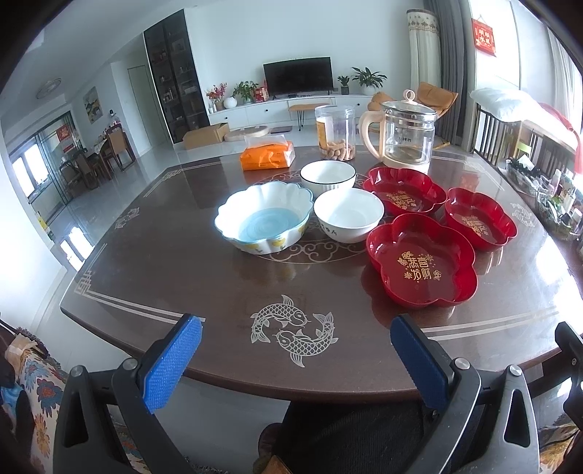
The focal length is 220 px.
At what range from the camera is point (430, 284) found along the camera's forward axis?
279 mm

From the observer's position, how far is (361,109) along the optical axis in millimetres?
2326

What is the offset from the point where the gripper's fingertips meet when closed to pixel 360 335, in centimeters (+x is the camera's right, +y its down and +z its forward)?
(8.2, 6.9, 12.5)

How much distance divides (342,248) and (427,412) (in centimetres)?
28.0

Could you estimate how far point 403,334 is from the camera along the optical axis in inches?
3.59

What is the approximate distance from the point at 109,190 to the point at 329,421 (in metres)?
3.969

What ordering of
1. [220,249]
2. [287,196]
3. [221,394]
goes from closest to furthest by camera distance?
[220,249]
[287,196]
[221,394]

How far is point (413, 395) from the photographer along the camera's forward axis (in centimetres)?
19.2

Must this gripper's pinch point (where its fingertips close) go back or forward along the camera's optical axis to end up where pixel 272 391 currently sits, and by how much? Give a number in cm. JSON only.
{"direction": "forward", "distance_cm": 9.2}

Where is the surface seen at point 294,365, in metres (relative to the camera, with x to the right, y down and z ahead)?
(-0.001, 0.135, 0.239)

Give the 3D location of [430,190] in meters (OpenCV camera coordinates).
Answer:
(0.294, -0.131, 0.410)

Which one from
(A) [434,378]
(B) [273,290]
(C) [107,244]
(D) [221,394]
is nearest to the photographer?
(A) [434,378]

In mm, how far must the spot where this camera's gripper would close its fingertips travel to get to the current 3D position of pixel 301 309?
168

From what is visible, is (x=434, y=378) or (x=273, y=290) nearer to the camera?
(x=434, y=378)

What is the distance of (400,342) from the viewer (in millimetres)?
93

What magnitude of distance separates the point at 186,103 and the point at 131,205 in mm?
2937

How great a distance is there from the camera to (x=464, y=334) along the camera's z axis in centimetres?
22.1

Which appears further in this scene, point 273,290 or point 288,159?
point 288,159

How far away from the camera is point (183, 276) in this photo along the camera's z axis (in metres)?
0.360

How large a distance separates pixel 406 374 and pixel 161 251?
48.6 centimetres

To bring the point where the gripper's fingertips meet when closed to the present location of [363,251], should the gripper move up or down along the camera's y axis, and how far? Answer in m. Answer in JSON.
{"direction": "up", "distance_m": 0.034}

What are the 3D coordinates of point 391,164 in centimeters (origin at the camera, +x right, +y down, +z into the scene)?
(25.9, -22.9, 52.9)

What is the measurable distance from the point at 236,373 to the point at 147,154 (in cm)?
462.6

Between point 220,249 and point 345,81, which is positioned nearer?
point 220,249

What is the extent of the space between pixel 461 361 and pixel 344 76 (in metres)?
3.111

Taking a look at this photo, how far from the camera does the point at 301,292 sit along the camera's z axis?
1.021 feet

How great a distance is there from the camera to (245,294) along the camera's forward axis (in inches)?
12.65
